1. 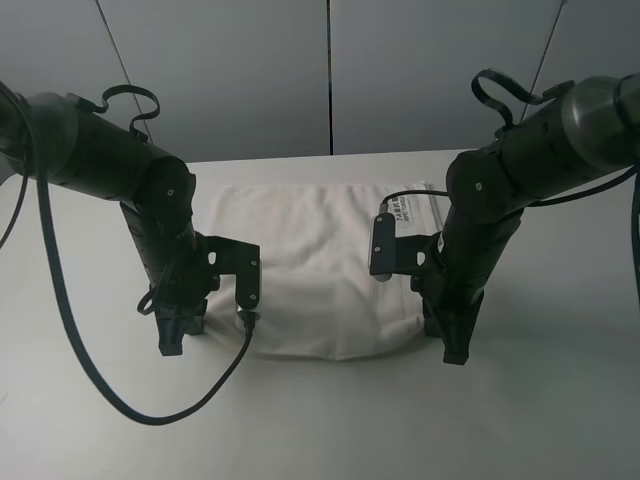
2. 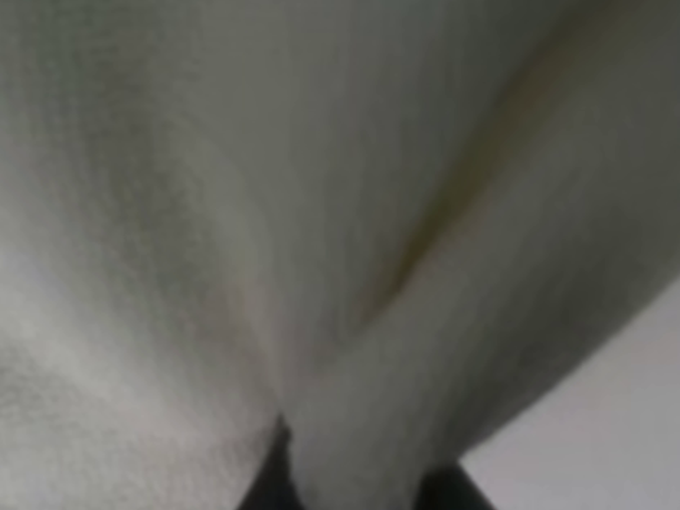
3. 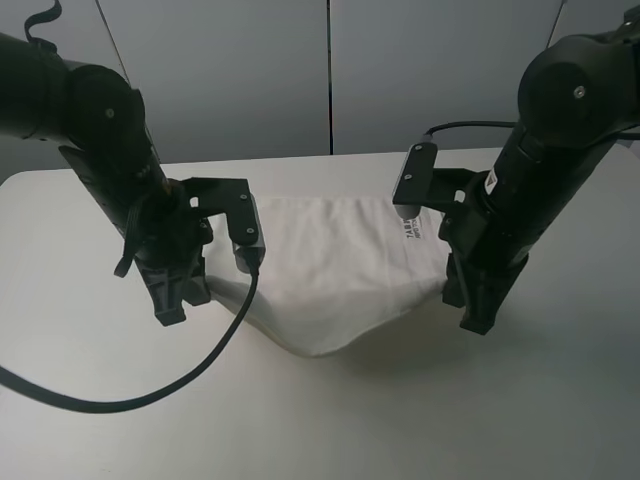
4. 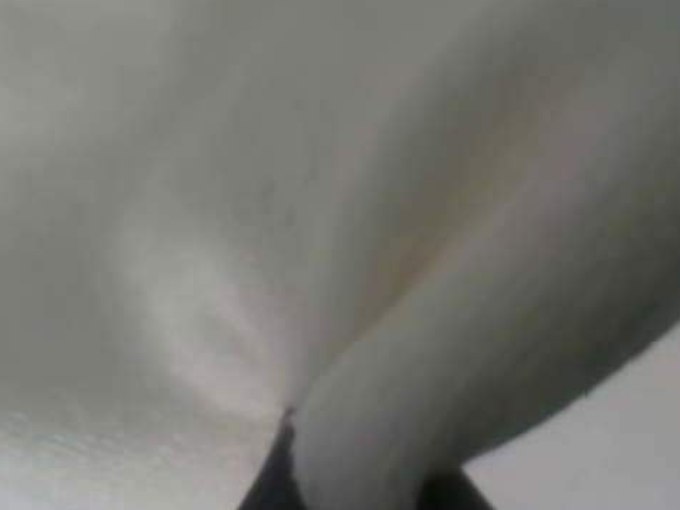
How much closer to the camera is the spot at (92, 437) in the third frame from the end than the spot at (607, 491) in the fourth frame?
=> 3.6 in
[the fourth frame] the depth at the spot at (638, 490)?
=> 8.1 in
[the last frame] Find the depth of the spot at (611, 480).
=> 8.1 in
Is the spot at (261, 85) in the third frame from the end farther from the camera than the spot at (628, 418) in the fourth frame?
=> no
